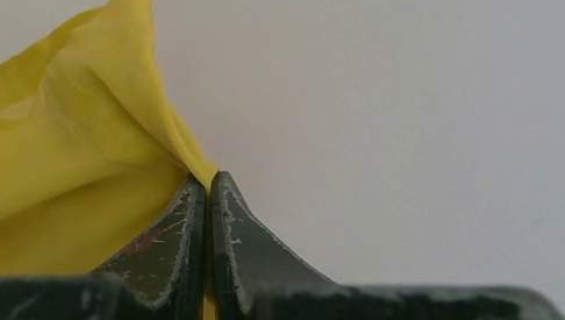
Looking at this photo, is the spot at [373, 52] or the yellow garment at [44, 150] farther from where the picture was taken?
the spot at [373, 52]
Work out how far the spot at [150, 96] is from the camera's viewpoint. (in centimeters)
14.5 centimeters
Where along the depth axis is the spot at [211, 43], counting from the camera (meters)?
0.285 meters
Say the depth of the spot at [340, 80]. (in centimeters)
27.4 centimeters
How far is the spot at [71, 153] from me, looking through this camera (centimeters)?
16.2 centimeters
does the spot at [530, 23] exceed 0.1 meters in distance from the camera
yes
